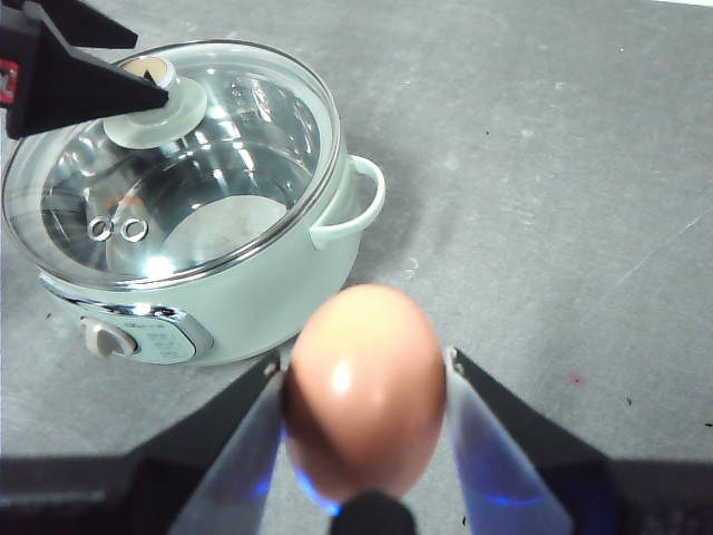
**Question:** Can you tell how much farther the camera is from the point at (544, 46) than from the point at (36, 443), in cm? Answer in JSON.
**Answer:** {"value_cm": 20.9}

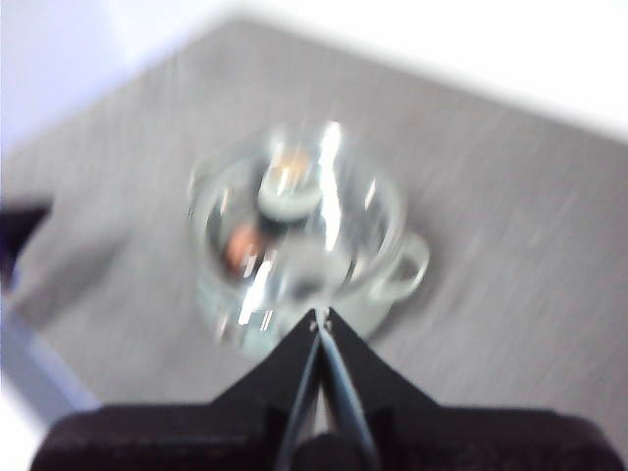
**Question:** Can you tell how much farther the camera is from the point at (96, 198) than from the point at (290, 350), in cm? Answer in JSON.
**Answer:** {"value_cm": 61.5}

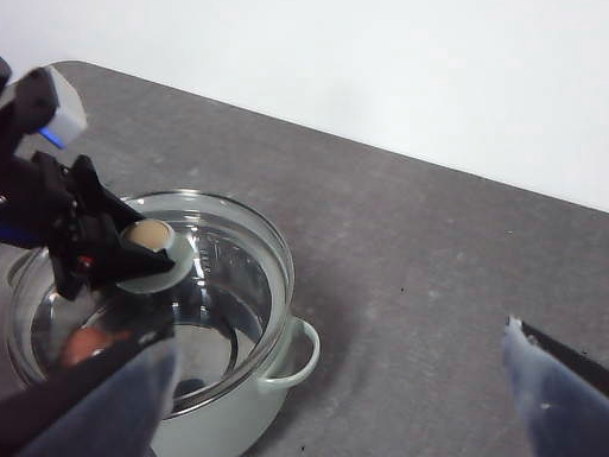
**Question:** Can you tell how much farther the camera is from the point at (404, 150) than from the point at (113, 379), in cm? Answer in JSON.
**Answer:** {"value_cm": 78.9}

